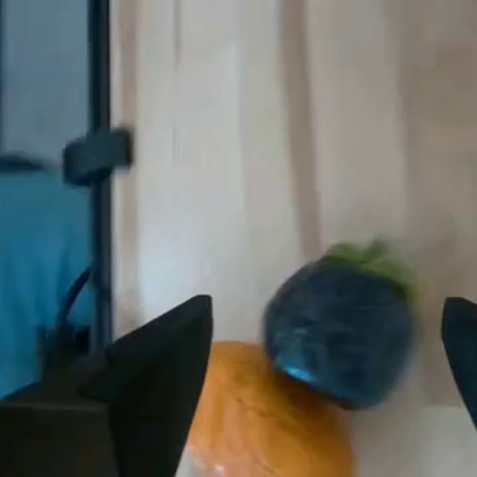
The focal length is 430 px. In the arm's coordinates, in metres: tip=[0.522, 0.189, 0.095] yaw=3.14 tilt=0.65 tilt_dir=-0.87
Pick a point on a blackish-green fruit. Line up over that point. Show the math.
Blackish-green fruit: pixel (337, 330)
Going straight down, the gripper lands at: (376, 308)
Error right in the image ≈ -0.012 m
Error up in the image ≈ -0.008 m
Image right, in the arm's axes = (cos(yaw), sin(yaw)) = (cos(3.14), sin(3.14)) = (-1.000, 0.002)
Image up, in the arm's axes = (-sin(yaw), cos(yaw)) = (-0.002, -1.000)
Move = error right × image right + error up × image up = -0.012 × (-1.000, 0.002) + (-0.008) × (-0.002, -1.000) = (0.012, 0.008) m
New position = tip + move = (0.522, 0.189) + (0.012, 0.008) = (0.534, 0.197) m
Distance to move = √(0.012² + 0.008²) = 0.014 m
Lined up to begin with (within 0.02 m)? 0.014 < 0.02, so yes
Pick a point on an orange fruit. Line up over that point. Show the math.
Orange fruit: pixel (260, 424)
Going straight down, the gripper lands at: (376, 308)
Error right in the image ≈ -0.044 m
Error up in the image ≈ -0.044 m
Image right, in the arm's axes = (cos(yaw), sin(yaw)) = (cos(3.14), sin(3.14)) = (-1.000, 0.002)
Image up, in the arm's axes = (-sin(yaw), cos(yaw)) = (-0.002, -1.000)
Move = error right × image right + error up × image up = -0.044 × (-1.000, 0.002) + (-0.044) × (-0.002, -1.000) = (0.044, 0.044) m
New position = tip + move = (0.522, 0.189) + (0.044, 0.044) = (0.566, 0.233) m
Distance to move = √(0.044² + 0.044²) = 0.062 m
Lined up to begin with (within 0.02 m)? 0.062 ≥ 0.02, so no
